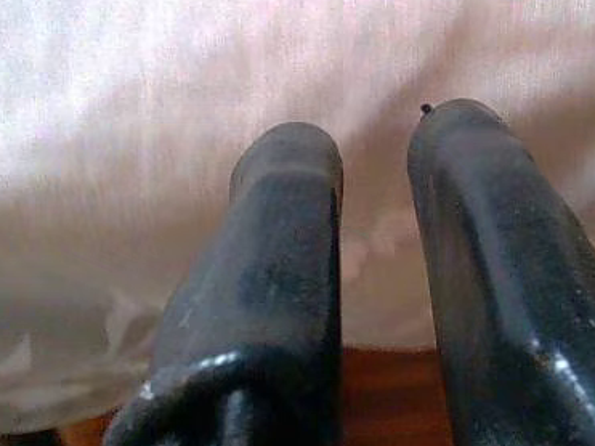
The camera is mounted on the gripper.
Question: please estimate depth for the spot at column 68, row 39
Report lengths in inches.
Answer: 5.1 inches.

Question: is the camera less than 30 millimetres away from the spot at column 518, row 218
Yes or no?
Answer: No.

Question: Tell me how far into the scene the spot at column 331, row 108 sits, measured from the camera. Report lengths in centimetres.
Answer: 12.3 centimetres.

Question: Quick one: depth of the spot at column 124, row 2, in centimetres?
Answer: 12.8 centimetres.

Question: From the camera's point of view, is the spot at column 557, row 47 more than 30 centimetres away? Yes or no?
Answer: No.

